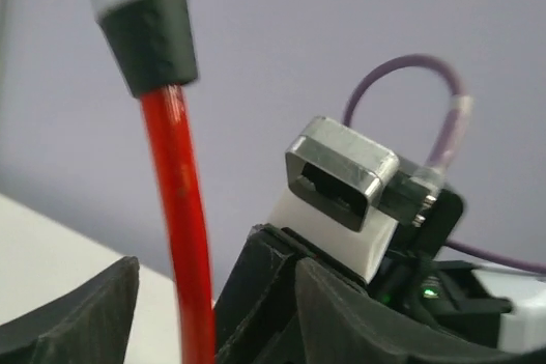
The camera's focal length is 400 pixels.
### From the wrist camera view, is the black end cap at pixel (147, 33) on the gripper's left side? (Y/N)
Y

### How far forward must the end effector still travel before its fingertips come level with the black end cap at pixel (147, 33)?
roughly 1.3 cm

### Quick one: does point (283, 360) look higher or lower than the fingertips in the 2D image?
lower

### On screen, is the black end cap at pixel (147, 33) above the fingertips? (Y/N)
Y

